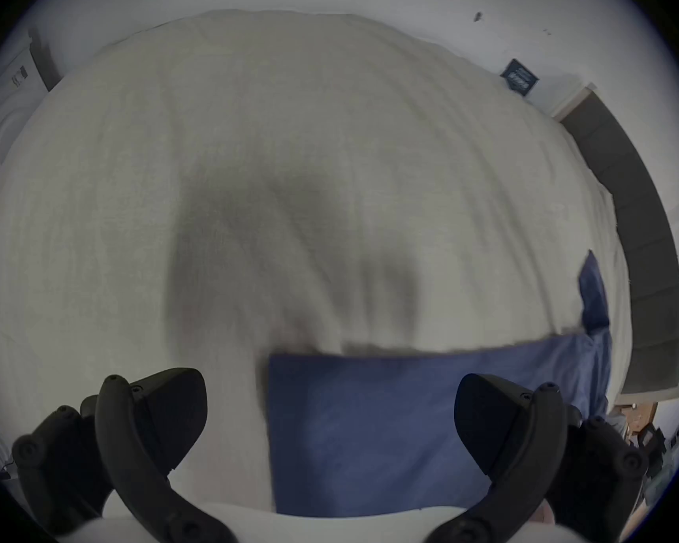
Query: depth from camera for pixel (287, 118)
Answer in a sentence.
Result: From the lens, pixel (287, 118) is about 159 millimetres away.
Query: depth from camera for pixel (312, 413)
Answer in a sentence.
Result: From the lens, pixel (312, 413) is about 110 millimetres away.
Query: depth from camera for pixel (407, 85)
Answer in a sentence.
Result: From the lens, pixel (407, 85) is about 222 millimetres away.
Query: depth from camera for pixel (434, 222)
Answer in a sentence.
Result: From the lens, pixel (434, 222) is about 162 millimetres away.
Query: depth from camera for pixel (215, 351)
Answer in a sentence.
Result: From the lens, pixel (215, 351) is about 107 millimetres away.
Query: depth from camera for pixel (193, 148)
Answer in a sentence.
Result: From the lens, pixel (193, 148) is about 133 millimetres away.
